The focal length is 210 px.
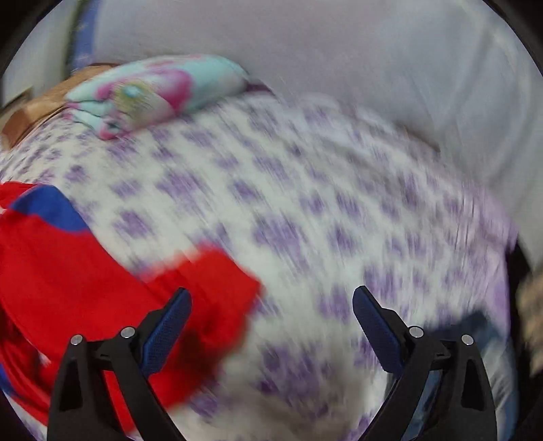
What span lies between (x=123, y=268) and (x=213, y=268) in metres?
0.105

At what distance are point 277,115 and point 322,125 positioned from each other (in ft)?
0.409

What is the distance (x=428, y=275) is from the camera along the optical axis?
1.018 feet

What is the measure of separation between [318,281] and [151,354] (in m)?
0.210

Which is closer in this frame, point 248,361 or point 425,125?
point 248,361

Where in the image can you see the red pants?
(85,271)

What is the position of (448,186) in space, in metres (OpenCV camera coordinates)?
(0.466, -0.119, 0.401)

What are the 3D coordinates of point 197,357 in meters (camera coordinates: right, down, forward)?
(-0.067, 0.113, 0.153)

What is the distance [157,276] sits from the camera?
7.56 inches

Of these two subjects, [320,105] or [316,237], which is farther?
[320,105]

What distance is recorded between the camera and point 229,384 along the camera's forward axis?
0.482 feet

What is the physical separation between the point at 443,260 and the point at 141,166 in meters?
0.636

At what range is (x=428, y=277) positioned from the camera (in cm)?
30.6

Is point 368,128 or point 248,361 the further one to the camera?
point 368,128

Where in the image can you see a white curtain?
[339,51]

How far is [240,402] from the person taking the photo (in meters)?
0.137

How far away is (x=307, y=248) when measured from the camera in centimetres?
27.3

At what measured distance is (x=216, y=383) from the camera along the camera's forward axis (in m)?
0.144

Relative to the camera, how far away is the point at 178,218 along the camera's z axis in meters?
0.251
